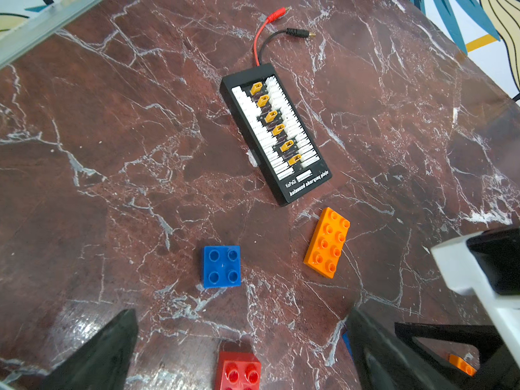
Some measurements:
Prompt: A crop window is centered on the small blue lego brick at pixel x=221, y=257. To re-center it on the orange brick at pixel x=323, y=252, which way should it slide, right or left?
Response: Right.

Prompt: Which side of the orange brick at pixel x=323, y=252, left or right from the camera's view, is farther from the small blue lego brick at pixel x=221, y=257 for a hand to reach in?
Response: Right.

